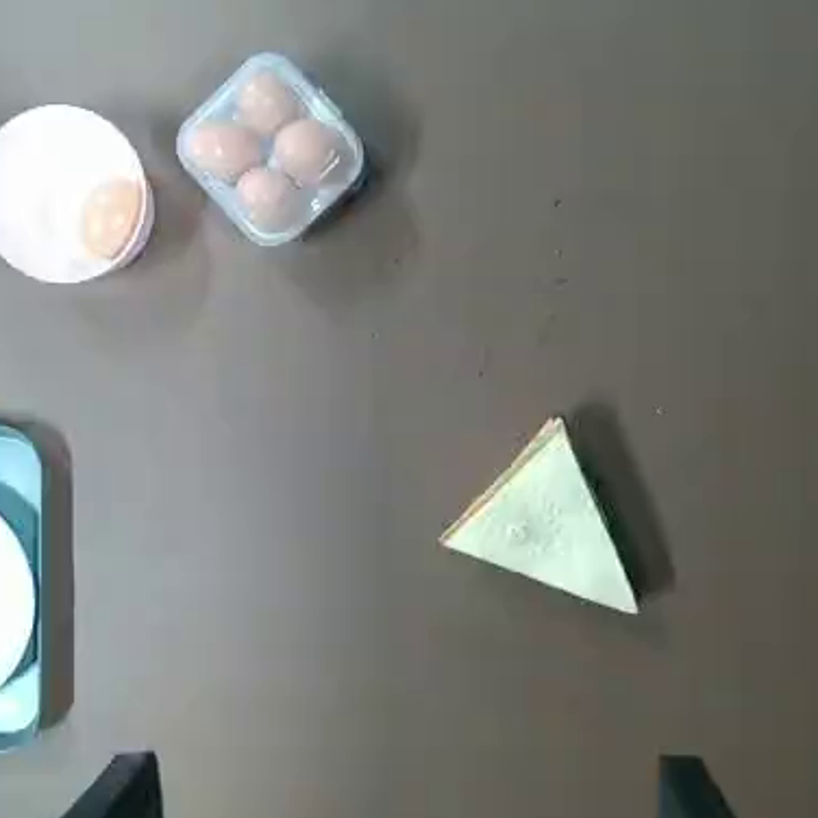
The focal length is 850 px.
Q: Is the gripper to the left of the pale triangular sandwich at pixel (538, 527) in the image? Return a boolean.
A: true
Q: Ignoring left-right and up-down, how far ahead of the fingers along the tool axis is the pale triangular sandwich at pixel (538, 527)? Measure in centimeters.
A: Close to 42 centimeters.
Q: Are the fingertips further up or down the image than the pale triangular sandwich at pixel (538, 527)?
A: In the image, the fingertips appear further down.
